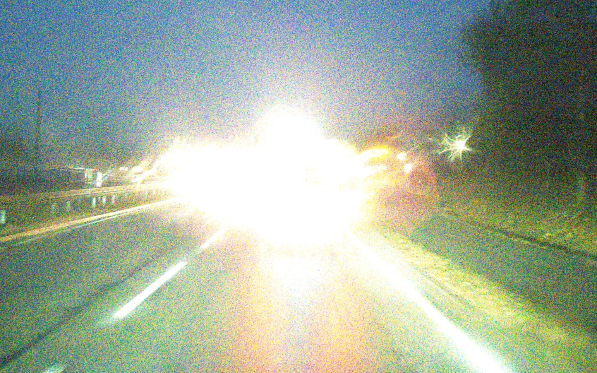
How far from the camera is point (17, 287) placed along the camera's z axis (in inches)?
313

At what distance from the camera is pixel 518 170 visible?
27.8 meters

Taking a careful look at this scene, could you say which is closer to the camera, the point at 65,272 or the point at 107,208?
the point at 65,272

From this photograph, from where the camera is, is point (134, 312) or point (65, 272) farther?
point (65, 272)

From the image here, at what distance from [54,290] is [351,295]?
376 centimetres

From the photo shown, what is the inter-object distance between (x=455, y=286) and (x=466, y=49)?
2170 centimetres

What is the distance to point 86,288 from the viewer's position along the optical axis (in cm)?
823

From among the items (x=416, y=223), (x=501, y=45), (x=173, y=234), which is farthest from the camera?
(x=501, y=45)

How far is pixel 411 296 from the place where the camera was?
26.7 feet

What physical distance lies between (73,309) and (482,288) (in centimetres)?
491

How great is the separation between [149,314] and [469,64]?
26088 mm

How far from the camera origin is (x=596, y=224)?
1466 cm

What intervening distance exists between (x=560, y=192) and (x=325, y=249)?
1088 centimetres

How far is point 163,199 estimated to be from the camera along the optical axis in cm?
2953

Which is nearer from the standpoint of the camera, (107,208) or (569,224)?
(569,224)

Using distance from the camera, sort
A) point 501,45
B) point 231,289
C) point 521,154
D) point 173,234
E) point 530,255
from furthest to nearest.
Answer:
point 521,154
point 501,45
point 173,234
point 530,255
point 231,289

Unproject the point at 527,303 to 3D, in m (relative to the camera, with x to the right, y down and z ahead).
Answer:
(2.53, 1.24, 6.96)

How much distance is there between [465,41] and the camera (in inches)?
1183

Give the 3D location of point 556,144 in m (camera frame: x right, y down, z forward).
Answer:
(9.17, -1.44, 22.21)

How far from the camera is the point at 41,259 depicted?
10576 mm

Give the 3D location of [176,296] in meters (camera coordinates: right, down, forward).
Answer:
(-1.51, 1.30, 7.81)

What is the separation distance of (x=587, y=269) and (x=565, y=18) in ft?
32.2

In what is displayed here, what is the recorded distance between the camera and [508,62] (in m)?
28.4
